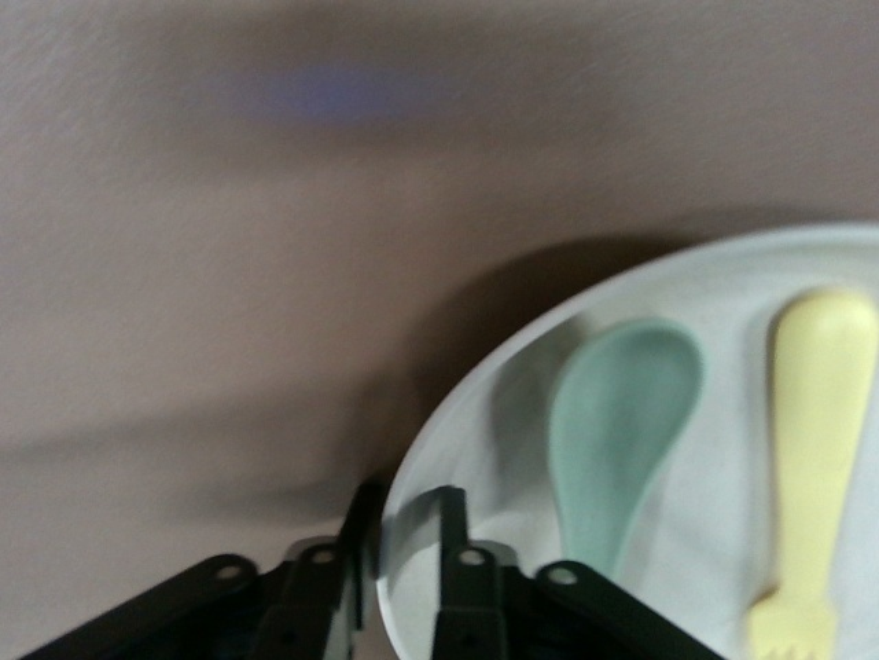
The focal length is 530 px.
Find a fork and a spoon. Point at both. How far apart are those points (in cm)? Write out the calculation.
Fork: at (828, 329), depth ≈ 12.5 cm
Spoon: at (629, 385), depth ≈ 13.0 cm
Offset across the image ≈ 4.8 cm
Depth offset = 13.0 − 12.5 = 0.5 cm
Total distance = √(offset across the image² + depth offset²) = √(4.8² + 0.5²) = 4.8 cm
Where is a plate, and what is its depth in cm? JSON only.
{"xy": [697, 560], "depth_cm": 16.1}
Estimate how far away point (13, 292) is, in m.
0.115
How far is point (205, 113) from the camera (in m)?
0.105
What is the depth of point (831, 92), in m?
0.124
